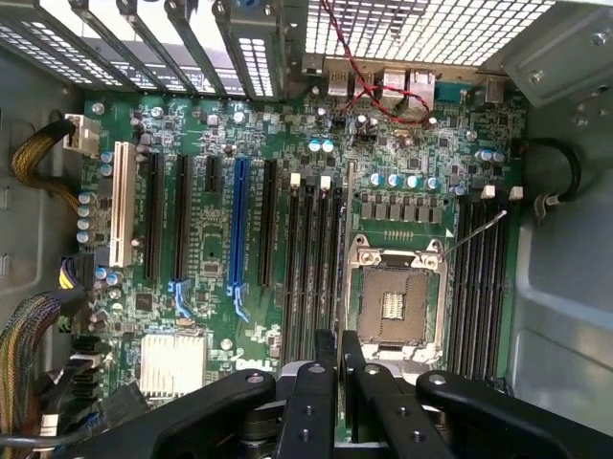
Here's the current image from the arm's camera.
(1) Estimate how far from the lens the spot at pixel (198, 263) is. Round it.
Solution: In camera coordinates, the spot at pixel (198, 263) has a depth of 11 inches.
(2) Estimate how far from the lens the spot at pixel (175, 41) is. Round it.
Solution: In camera coordinates, the spot at pixel (175, 41) has a depth of 7 inches.
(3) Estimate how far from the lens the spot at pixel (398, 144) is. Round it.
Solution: In camera coordinates, the spot at pixel (398, 144) has a depth of 11 inches.
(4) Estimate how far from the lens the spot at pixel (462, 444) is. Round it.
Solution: In camera coordinates, the spot at pixel (462, 444) has a depth of 4 inches.
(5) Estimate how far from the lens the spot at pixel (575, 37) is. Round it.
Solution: In camera coordinates, the spot at pixel (575, 37) has a depth of 7 inches.
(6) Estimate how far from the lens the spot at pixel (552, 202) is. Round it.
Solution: In camera coordinates, the spot at pixel (552, 202) has a depth of 10 inches.
